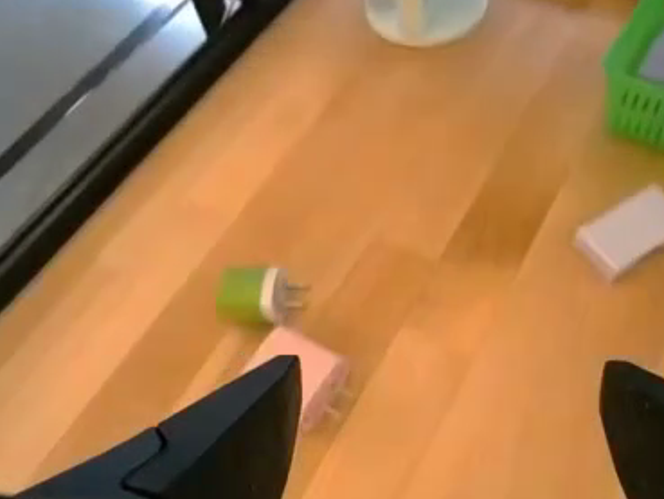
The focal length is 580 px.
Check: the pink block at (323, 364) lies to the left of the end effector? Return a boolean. True
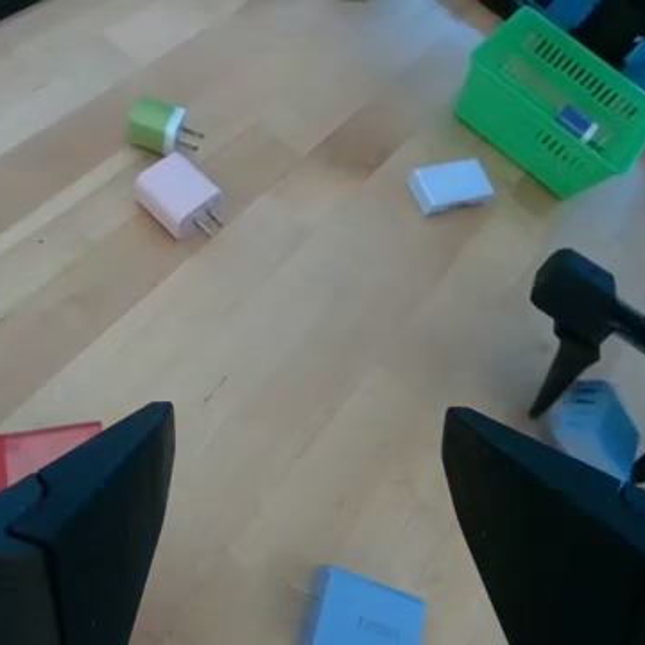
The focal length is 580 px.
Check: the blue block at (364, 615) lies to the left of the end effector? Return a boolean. False
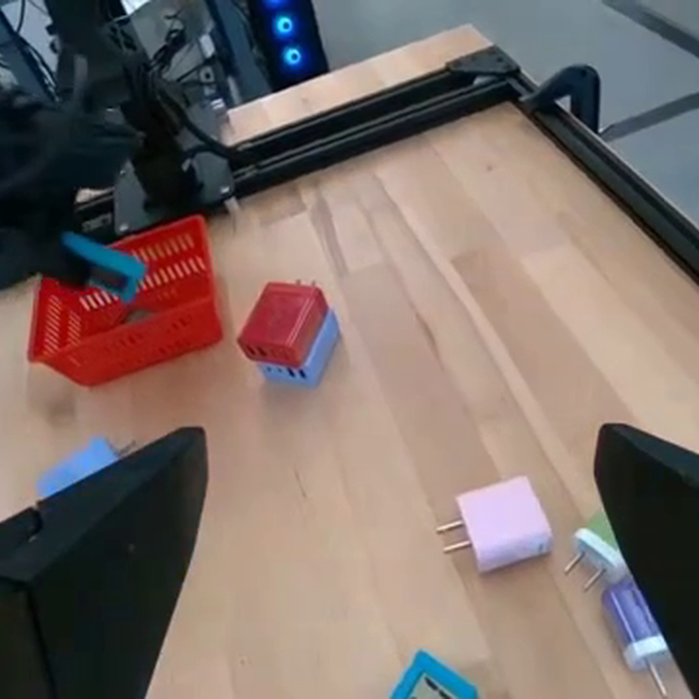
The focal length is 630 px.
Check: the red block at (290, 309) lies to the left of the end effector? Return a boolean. True
